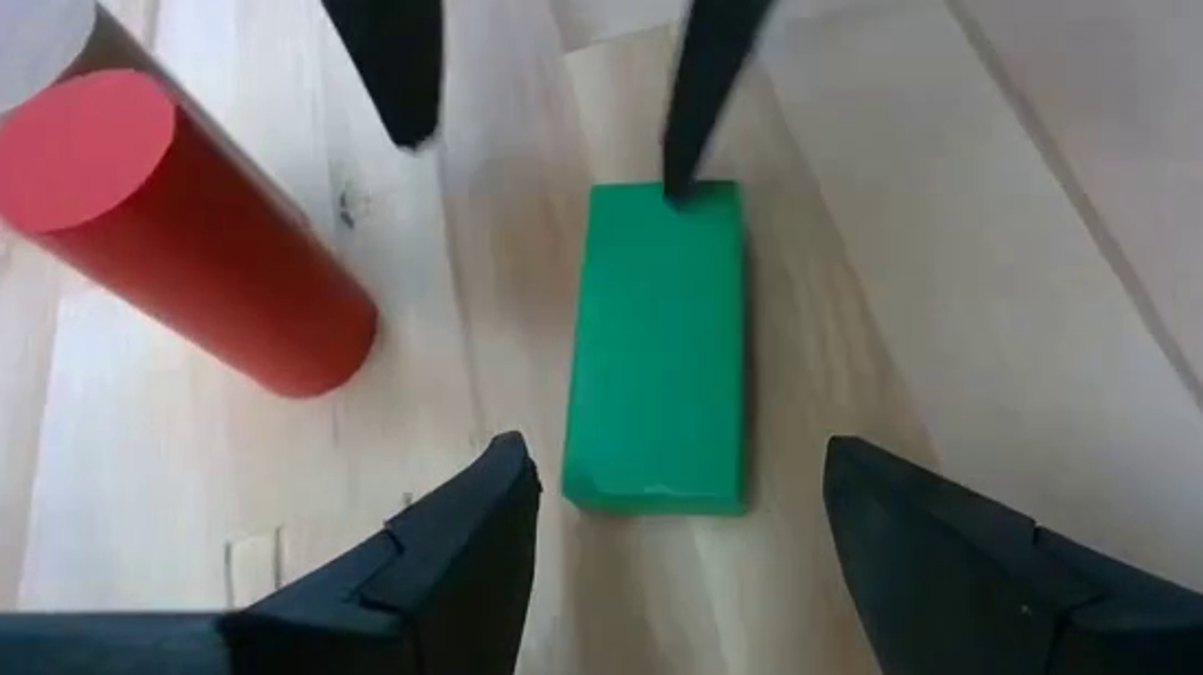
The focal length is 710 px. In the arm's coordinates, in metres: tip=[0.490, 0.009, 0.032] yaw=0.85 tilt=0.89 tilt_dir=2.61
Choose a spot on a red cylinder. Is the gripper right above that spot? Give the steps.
Red cylinder: at (108, 179)
Where the gripper would land: (685, 482)
Offset right in the picture ≈ -0.070 m
Offset up in the picture ≈ 0.031 m
Picture right, in the arm's axes = (cos(yaw), sin(yaw)) = (cos(0.85), sin(0.85)) = (0.660, 0.751)
Picture up, in the arm's axes = (-sin(yaw), cos(yaw)) = (-0.751, 0.660)
Move = offset right · picture right + offset up · picture up = -0.070 · (0.660, 0.751) + 0.031 · (-0.751, 0.660) = (-0.069, -0.032) m
Target = tip + move = (0.490, 0.009) + (-0.069, -0.032) = (0.421, -0.023) m
Distance to move = √((-0.069)² + (-0.032)²) = 0.076 m
Lined up (within 0.02 m)? 0.076 ≥ 0.02, so no
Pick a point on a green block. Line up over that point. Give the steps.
Green block: at (656, 421)
Where the gripper would land: (685, 482)
Offset right in the picture ≈ -0.004 m
Offset up in the picture ≈ 0.011 m
Picture right, in the arm's axes = (cos(yaw), sin(yaw)) = (cos(0.85), sin(0.85)) = (0.660, 0.751)
Picture up, in the arm's axes = (-sin(yaw), cos(yaw)) = (-0.751, 0.660)
Move = offset right · picture right + offset up · picture up = -0.004 · (0.660, 0.751) + 0.011 · (-0.751, 0.660) = (-0.011, 0.004) m
Target = tip + move = (0.490, 0.009) + (-0.011, 0.004) = (0.479, 0.013) m
Distance to move = √((-0.011)² + 0.004²) = 0.012 m
Already lined up (within 0.02 m)? 0.012 < 0.02, so yes
